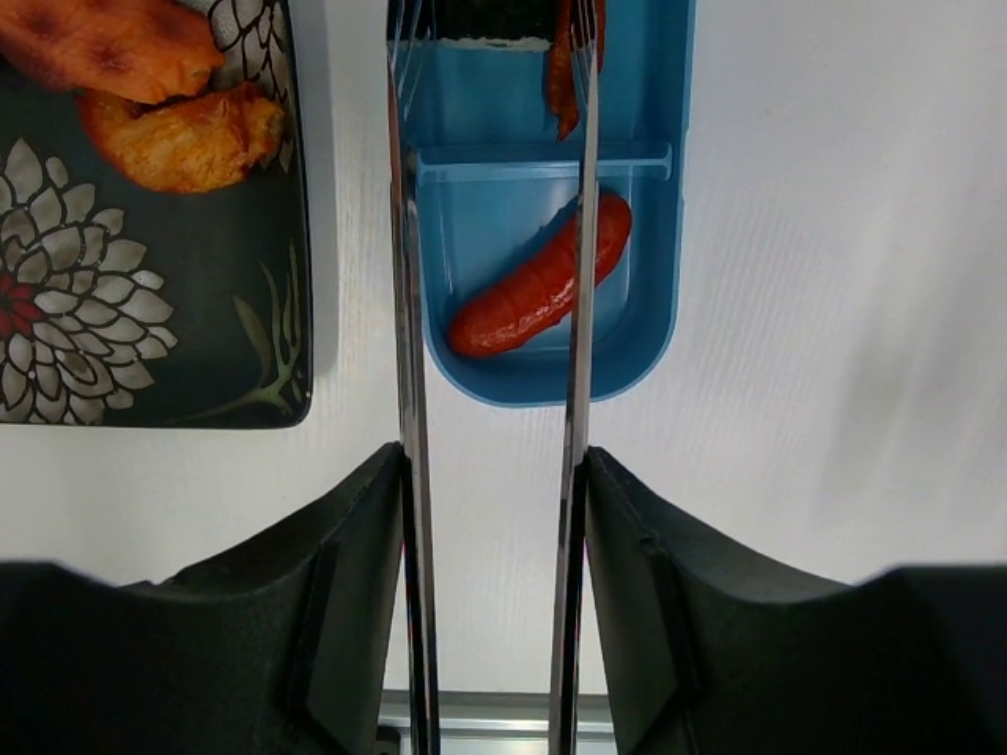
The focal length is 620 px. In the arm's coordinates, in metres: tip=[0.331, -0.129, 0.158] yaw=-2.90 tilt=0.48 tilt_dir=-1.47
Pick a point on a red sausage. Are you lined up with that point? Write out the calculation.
Red sausage: pixel (543, 291)
Where the gripper would land: (481, 319)
Gap right in the picture ≈ 0.026 m
Gap up in the picture ≈ 0.012 m
Picture right, in the arm's axes = (cos(yaw), sin(yaw)) = (cos(-2.90), sin(-2.90)) = (-0.971, -0.239)
Picture up, in the arm's axes = (-sin(yaw), cos(yaw)) = (0.239, -0.971)
Move = gap right × picture right + gap up × picture up = 0.026 × (-0.971, -0.239) + 0.012 × (0.239, -0.971) = (-0.022, -0.018) m
Target = tip + move = (0.331, -0.129) + (-0.022, -0.018) = (0.309, -0.147) m
Distance to move = √((-0.022)² + (-0.018)²) = 0.028 m
Lined up (within 0.02 m)? 0.028 ≥ 0.02, so no
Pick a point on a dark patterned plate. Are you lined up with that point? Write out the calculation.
Dark patterned plate: pixel (142, 346)
Where the gripper would land: (481, 319)
Gap right in the picture ≈ -0.152 m
Gap up in the picture ≈ -0.017 m
Picture right, in the arm's axes = (cos(yaw), sin(yaw)) = (cos(-2.90), sin(-2.90)) = (-0.971, -0.239)
Picture up, in the arm's axes = (-sin(yaw), cos(yaw)) = (0.239, -0.971)
Move = gap right × picture right + gap up × picture up = -0.152 × (-0.971, -0.239) + (-0.017) × (0.239, -0.971) = (0.144, 0.053) m
Target = tip + move = (0.331, -0.129) + (0.144, 0.053) = (0.475, -0.076) m
Distance to move = √(0.144² + 0.053²) = 0.153 m
Lined up (within 0.02 m)? 0.153 ≥ 0.02, so no
